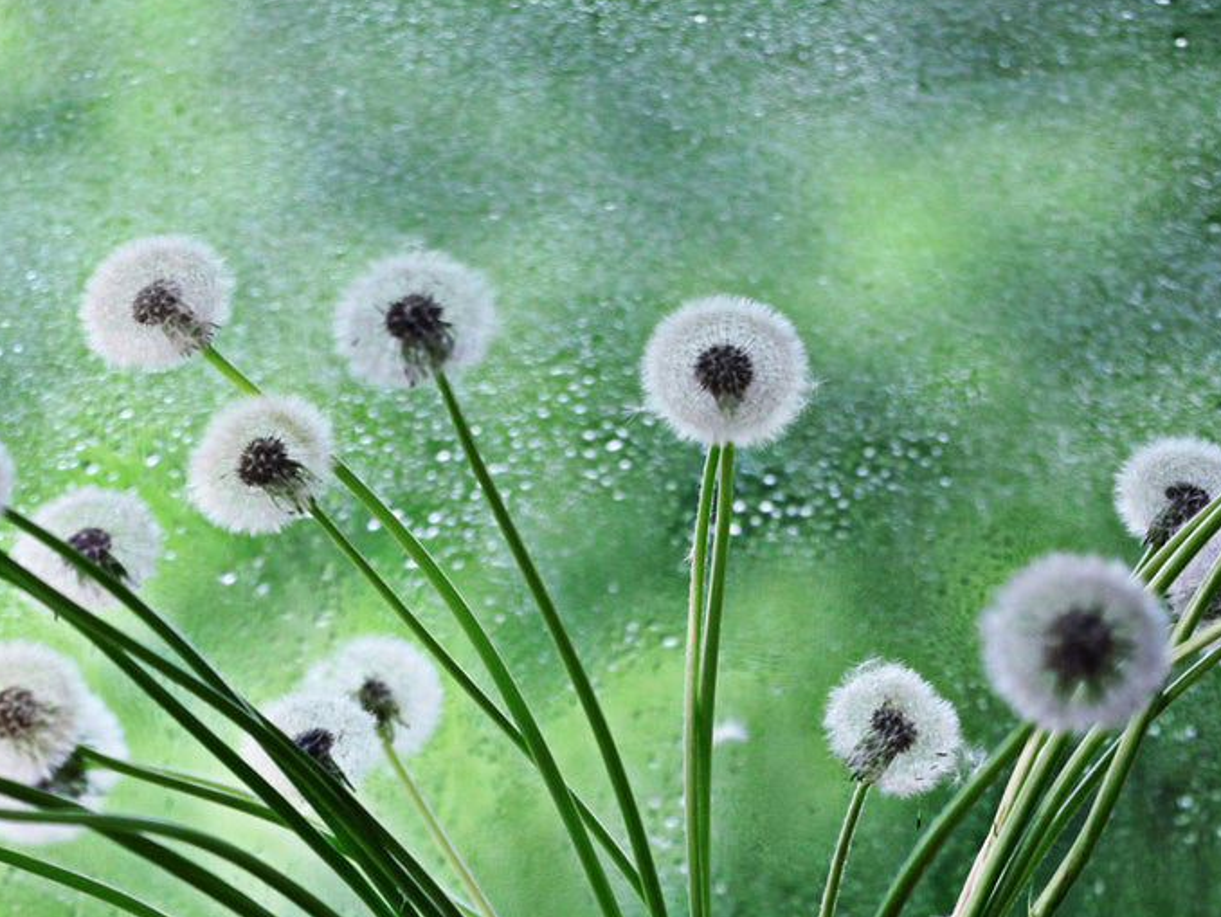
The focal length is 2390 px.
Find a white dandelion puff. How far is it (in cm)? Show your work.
Position in the image: (1076, 642)
Opposite edges: (976, 627), (1173, 654)
Apparent size = √((1173 − 976)² + (654 − 627)²) = 199 px
Physical size ≈ 4.5 cm
Depth = focal length × physical size / apparent size = 2390 × 4.5 / 199 = 54.0 cm
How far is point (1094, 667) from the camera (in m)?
0.536
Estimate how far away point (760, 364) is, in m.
0.694
